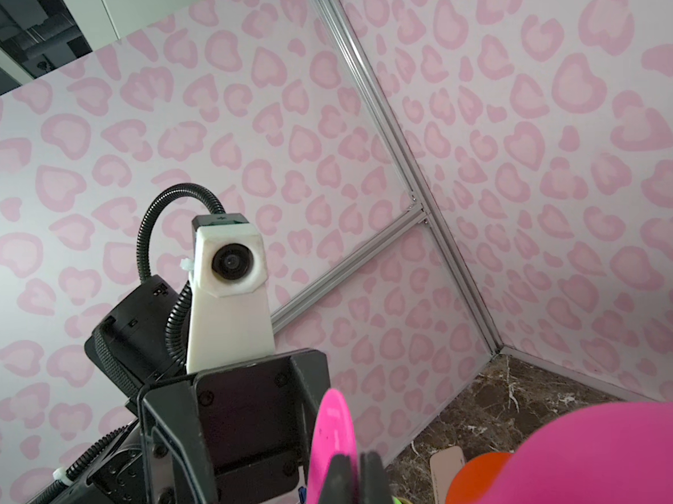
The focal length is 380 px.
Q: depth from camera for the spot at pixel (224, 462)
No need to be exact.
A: About 8 inches from the camera.
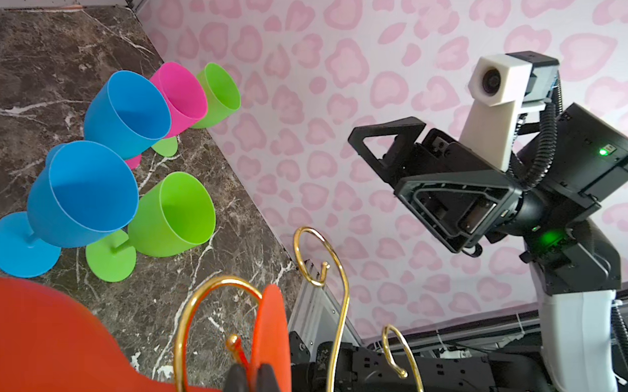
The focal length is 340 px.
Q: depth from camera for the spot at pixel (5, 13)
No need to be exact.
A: About 16 inches from the camera.
